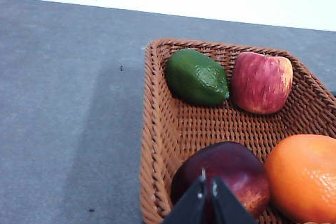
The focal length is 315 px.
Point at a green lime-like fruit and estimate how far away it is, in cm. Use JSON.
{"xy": [195, 76], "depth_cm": 34.8}
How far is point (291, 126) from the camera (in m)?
0.36
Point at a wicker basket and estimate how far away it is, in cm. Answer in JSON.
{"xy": [188, 125], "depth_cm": 33.9}
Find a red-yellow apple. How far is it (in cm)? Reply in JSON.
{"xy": [261, 82], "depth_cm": 34.0}
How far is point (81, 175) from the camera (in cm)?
27.4
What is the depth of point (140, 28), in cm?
60.5
